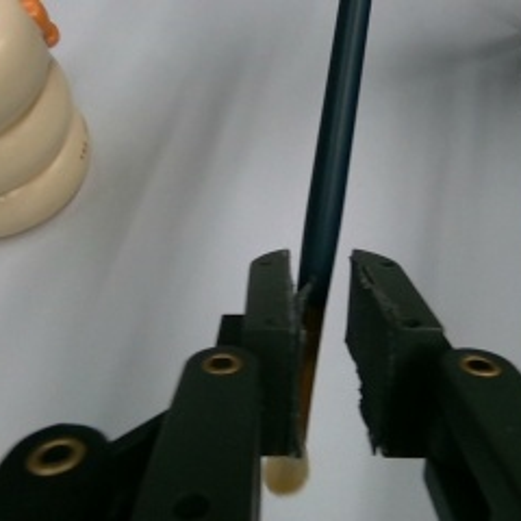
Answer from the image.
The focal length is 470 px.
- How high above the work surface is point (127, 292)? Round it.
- Approx. 0 centimeters.
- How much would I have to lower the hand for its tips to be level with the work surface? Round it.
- Approx. 13 centimeters.
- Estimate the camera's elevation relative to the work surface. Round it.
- Approx. 23 centimeters.
